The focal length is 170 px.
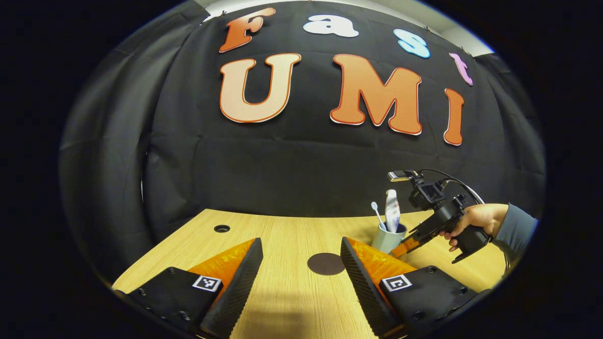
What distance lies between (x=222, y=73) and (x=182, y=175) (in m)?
0.523

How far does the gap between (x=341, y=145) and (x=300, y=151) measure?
0.494 ft

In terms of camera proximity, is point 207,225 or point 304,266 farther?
point 207,225

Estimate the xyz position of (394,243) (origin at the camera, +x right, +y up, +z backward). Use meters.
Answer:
(0.246, -0.217, -0.337)

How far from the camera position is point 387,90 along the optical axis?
52.2 cm

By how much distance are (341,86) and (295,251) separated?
650mm

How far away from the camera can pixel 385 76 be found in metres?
0.514

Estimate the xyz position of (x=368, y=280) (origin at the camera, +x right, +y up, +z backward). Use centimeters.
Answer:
(4.2, -7.6, -7.2)

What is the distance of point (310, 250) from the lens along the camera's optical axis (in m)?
0.407

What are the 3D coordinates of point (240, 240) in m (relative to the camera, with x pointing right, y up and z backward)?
(-0.186, -0.241, -0.427)

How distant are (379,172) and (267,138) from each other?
0.452 m

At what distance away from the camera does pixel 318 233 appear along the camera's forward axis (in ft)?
1.661

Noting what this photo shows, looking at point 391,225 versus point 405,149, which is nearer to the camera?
point 391,225

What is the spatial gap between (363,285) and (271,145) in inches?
21.85

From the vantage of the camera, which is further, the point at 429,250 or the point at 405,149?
the point at 405,149

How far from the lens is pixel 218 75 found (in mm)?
526

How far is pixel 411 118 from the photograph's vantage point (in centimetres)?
54.1

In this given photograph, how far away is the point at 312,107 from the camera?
21.62 inches

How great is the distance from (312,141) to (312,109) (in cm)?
13.6

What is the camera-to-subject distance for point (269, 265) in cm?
32.7

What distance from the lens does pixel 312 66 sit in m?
0.516
